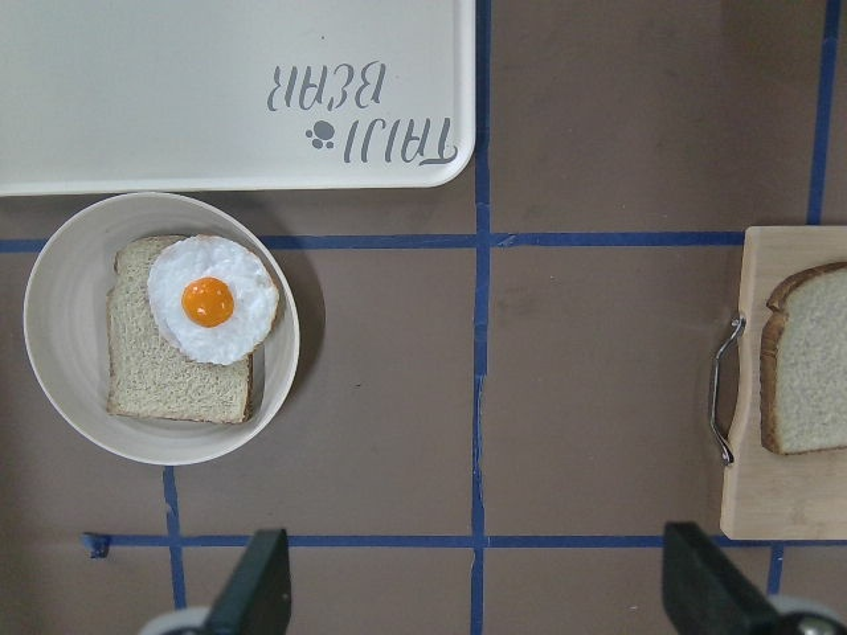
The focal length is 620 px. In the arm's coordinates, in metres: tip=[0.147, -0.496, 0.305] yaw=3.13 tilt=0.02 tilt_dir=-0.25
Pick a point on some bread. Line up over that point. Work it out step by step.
Bread: at (803, 334)
Going straight down, the gripper lands at: (450, 351)
Error right in the picture ≈ 0.245 m
Error up in the picture ≈ 0.012 m
Picture right, in the arm's axes = (cos(yaw), sin(yaw)) = (cos(3.13), sin(3.13)) = (-1.000, 0.012)
Picture up, in the arm's axes = (-sin(yaw), cos(yaw)) = (-0.012, -1.000)
Move = error right × picture right + error up × picture up = 0.245 × (-1.000, 0.012) + 0.012 × (-0.012, -1.000) = (-0.245, -0.009) m
Goal = tip + move = (0.147, -0.496) + (-0.245, -0.009) = (-0.098, -0.505) m
Distance to move = √((-0.245)² + (-0.009)²) = 0.245 m
Lined up already (within 0.02 m)? 0.245 ≥ 0.02, so no
